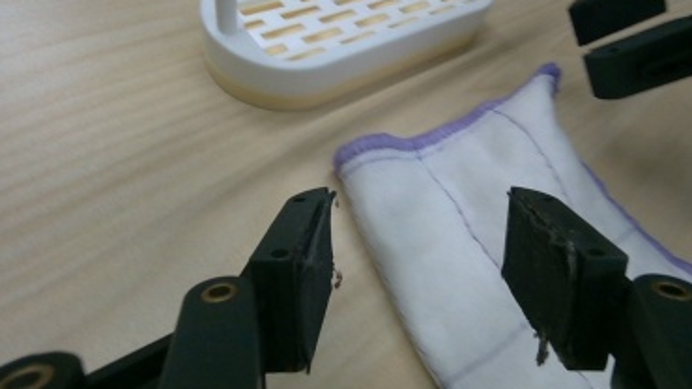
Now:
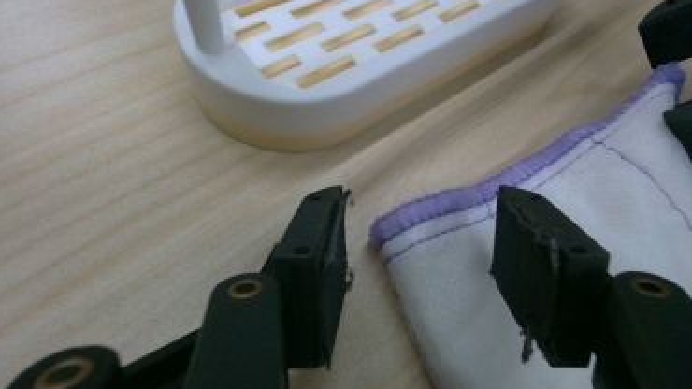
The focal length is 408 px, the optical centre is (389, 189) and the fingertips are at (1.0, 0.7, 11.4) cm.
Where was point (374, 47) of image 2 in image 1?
[340, 43]
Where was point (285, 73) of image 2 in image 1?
[276, 55]
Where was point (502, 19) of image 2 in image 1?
[435, 29]
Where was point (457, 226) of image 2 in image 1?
[394, 157]
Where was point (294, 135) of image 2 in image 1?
[280, 96]
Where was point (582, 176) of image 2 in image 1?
[484, 134]
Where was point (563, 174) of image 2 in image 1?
[472, 132]
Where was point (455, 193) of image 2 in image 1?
[393, 138]
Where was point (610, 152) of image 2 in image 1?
[504, 117]
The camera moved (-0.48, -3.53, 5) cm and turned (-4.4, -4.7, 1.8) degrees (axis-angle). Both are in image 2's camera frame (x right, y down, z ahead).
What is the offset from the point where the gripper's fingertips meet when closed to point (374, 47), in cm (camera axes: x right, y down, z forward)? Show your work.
Match in image 1: (340, 43)
Lens distortion: small
Corrected for the turn = (340, 43) rotated by (4.4, 4.7, -1.8) degrees = (368, 9)
Parallax in y = 9 - 47 = -38 px
Pixels from centre = 9 - 189 = -180 px
Depth = (focal length * move down - pixels from centre * move ahead) / parallax = (408 * (-3.53) - (-180) * 5) / (-38) = (-1440.24 - (-900)) / (-38) = -540.24 / (-38) = 14.2 cm
Right of the camera = (x - centre x) * depth / focal length = (374 - 389) * 14.2 / 408 = -0.5 cm
Down from the camera = (y - centre y) * depth / focal length = (47 - 189) * 14.2 / 408 = -4.9 cm
From the fingertips = (right, down, depth) - fingertips = (-0.5, -4.9, 14.2) - (1.0, 0.7, 11.4) = (-1.5, -5.6, 2.8) cm
Would the fingertips close on that exact spot? no
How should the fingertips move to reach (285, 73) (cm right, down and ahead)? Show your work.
Match in image 1: (276, 55)
Lens distortion: small
Corrected for the turn = (276, 55) rotated by (4.4, 4.7, -1.8) degrees = (304, 26)
Parallax in y = 26 - 73 = -47 px
Pixels from centre = 26 - 189 = -163 px
Depth = (focal length * move down - pixels from centre * move ahead) / parallax = (408 * (-3.53) - (-163) * 5) / (-47) = (-1440.24 - (-815)) / (-47) = -625.24 / (-47) = 13.3 cm
Right of the camera = (x - centre x) * depth / focal length = (285 - 389) * 13.3 / 408 = -3.4 cm
Down from the camera = (y - centre y) * depth / focal length = (73 - 189) * 13.3 / 408 = -3.8 cm
From the fingertips = (right, down, depth) - fingertips = (-3.4, -3.8, 13.3) - (1.0, 0.7, 11.4) = (-4.4, -4.5, 1.9) cm
Would the fingertips close on that exact spot? no
